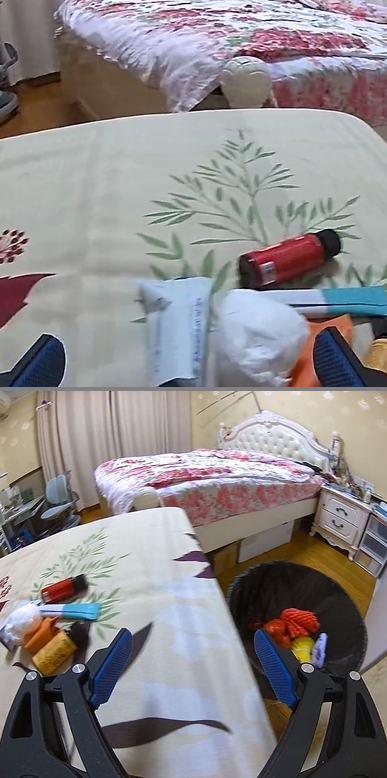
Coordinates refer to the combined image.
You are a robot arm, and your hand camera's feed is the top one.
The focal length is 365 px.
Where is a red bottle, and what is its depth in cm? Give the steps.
Pixel: (285, 251)
Endpoints: (284, 241), (296, 277)
Size in the image = sqrt((296 - 284)^2 + (277 - 241)^2) = 38 px
True size: about 2.3 cm
Depth = focal length * true size / size in the image = 365 * 2.3 / 38 = 22.1 cm
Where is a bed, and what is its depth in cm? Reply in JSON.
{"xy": [271, 42], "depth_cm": 67.5}
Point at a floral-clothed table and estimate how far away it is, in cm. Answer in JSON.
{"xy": [65, 208], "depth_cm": 28.6}
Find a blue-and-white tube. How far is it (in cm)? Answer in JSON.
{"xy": [336, 298], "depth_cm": 20.0}
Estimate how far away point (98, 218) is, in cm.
27.5
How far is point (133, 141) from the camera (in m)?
0.368
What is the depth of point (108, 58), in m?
0.999
